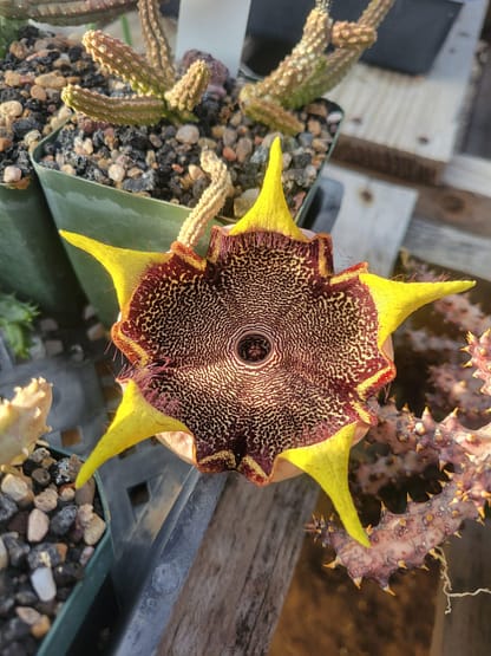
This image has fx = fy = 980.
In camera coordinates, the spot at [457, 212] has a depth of 0.416 m.
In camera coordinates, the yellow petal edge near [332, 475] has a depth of 0.247 m.
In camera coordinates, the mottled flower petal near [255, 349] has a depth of 0.302 m.
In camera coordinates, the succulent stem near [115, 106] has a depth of 0.311 m.
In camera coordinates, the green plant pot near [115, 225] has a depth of 0.329 m.
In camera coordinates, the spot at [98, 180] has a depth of 0.319 m.
